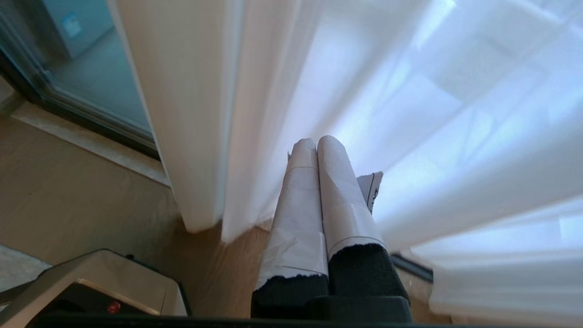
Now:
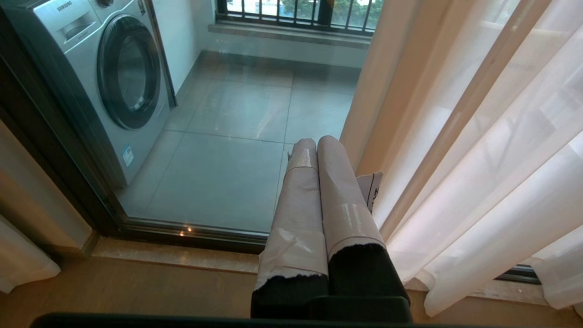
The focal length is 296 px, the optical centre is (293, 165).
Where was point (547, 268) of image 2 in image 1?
[446, 276]
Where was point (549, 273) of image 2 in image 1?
[445, 280]
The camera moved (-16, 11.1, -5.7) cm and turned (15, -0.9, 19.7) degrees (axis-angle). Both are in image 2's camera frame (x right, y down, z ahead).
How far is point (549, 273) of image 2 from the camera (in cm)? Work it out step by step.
In image 1: (445, 280)
Lens distortion: small
With the camera's turn undone = (445, 280) rotated by (-15, 0.9, -19.7) degrees = (519, 310)
Shift in y = 310 - 273 = 37 px
Pixels from centre = 310 - 165 = 145 px
Depth = (focal length * move down - pixels from centre * move ahead) / shift = (296 * 11.1 - 145 * (-5.7)) / 37 = (3285.6 - (-826.5)) / 37 = 4112.1 / 37 = 111.1 cm
